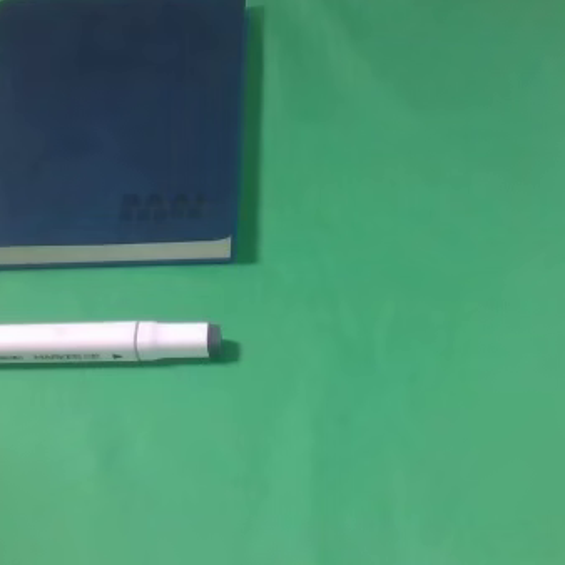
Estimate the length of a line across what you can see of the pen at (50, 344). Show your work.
Actual size: about 1.8 cm
Endpoints: (50, 324), (51, 364)
Size in pixels = sqrt((51 - 50)^2 + (364 - 324)^2) = 40 px
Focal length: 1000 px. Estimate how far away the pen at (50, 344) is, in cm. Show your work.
Distance = focal length * actual size / size in pixels = 1000 * 1.8 / 40 = 45.0 cm
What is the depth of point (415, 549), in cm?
38.5
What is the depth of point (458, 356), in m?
0.445
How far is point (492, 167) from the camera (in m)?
0.526
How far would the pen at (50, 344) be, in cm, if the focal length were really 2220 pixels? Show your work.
Distance = focal length * actual size / size in pixels = 2220 * 1.8 / 40 = 99.9 cm
